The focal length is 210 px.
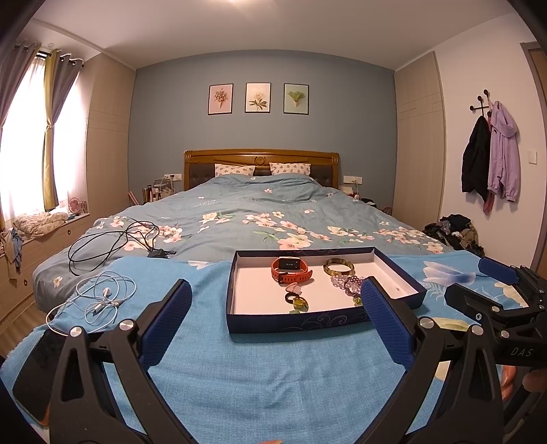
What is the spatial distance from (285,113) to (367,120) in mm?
1035

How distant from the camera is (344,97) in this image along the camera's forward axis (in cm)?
217.7

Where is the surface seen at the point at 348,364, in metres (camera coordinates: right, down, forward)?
(0.079, 0.157, 0.180)

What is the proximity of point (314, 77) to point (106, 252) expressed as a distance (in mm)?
2643

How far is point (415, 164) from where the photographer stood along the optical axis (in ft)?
6.57

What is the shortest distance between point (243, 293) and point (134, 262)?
259 millimetres

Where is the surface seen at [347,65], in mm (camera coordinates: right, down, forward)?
(924, -1991, 2056)

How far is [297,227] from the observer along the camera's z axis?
3.019 feet

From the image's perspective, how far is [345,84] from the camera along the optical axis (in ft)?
6.99

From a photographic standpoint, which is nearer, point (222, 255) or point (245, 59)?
point (222, 255)

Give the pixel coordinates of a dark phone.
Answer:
[38,362]

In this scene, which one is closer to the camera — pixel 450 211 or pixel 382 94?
pixel 450 211

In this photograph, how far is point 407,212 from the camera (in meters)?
2.22

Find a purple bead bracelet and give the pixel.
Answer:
(347, 283)

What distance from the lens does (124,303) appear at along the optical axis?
0.24m

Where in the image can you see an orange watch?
(291, 268)

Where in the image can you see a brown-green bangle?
(338, 267)

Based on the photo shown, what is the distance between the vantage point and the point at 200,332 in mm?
222

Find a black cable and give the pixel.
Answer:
(113,244)

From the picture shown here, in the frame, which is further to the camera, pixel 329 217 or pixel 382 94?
pixel 382 94

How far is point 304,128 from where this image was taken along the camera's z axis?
7.480 feet

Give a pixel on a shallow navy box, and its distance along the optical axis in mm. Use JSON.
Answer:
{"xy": [297, 323], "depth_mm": 232}

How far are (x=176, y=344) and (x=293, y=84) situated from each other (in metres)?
2.64
